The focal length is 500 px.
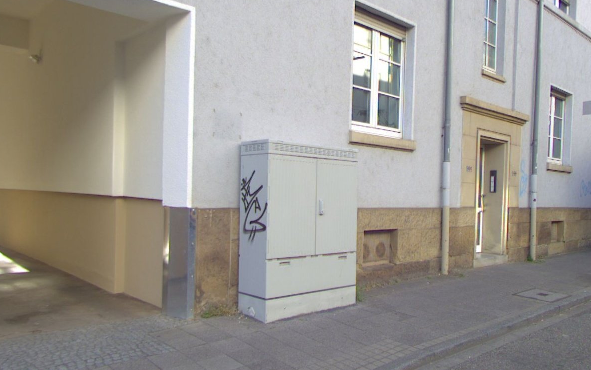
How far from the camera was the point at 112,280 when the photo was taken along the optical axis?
6419mm

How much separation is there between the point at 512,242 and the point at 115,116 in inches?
312

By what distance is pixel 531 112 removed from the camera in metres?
10.2

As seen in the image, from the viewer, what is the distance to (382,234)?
747cm

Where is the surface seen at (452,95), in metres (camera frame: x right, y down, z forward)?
(2.64, -1.44, 8.26)

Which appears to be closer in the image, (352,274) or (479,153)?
(352,274)

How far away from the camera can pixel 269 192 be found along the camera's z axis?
5.12 meters

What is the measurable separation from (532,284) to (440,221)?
5.51ft

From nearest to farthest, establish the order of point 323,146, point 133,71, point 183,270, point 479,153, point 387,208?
point 183,270 → point 323,146 → point 133,71 → point 387,208 → point 479,153

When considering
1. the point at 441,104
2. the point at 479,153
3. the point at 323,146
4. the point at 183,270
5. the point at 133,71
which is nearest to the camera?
the point at 183,270

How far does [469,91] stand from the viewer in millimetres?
8782

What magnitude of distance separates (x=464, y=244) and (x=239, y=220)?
491cm

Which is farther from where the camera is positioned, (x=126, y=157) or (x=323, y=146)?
(x=126, y=157)

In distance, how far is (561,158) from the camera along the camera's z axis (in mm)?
12273

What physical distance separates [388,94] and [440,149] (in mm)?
1233

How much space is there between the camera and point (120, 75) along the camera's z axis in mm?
6310

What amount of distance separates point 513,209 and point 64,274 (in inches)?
328

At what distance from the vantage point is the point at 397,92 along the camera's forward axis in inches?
304

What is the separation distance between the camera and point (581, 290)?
23.8ft

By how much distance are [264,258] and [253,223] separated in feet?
1.28

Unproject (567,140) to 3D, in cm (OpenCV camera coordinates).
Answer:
(687, -107, 1235)

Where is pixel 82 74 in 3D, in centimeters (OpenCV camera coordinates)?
(-300, -150, 711)
